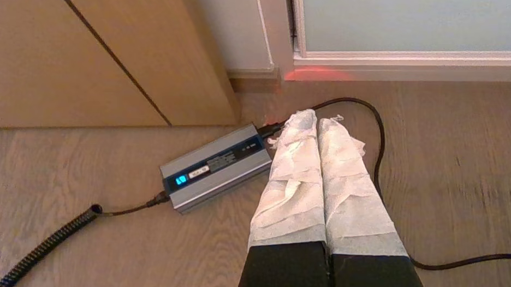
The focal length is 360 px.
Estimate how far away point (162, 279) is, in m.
0.718
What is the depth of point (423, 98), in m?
0.828
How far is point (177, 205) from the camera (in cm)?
71.9
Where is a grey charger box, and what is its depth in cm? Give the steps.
Location: (231, 159)
Edges: (167, 192), (264, 145)
Size in the image = √((264 − 167)² + (192 − 145)²) = 108 px
Real size ≈ 22.4 cm
Distance = focal length × real size / size in the image = 360 × 22.4 / 108 = 74.7 cm
